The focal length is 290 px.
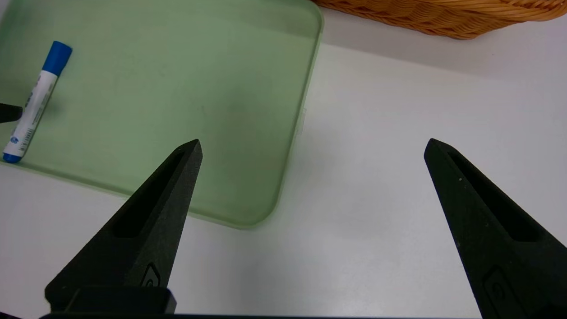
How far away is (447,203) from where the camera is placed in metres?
0.102

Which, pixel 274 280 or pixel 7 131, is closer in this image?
pixel 274 280

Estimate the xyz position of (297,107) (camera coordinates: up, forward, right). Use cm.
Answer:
(5.7, 32.5, 1.5)

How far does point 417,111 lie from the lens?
318mm

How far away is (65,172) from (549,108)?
53.4cm

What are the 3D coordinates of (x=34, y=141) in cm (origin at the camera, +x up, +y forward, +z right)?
(2.0, 33.2, -28.3)

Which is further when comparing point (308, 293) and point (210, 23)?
point (210, 23)

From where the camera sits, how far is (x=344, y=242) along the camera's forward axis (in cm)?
29.2

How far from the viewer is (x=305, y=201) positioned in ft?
0.996

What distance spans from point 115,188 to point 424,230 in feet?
1.072

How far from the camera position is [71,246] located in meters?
0.307

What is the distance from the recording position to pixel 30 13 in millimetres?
369

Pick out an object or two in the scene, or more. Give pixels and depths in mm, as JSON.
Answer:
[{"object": "marker", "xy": [32, 105], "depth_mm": 325}]

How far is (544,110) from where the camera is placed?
0.312 m

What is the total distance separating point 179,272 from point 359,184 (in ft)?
0.669

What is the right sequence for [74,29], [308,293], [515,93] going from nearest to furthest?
[308,293] < [515,93] < [74,29]

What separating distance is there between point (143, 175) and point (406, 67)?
1.038 feet

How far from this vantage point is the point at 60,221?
1.027 ft
